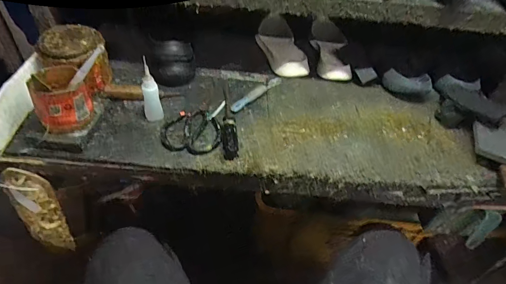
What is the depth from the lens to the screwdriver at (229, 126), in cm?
62.2
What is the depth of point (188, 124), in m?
0.59
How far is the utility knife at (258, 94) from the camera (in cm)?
68.2
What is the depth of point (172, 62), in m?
0.64
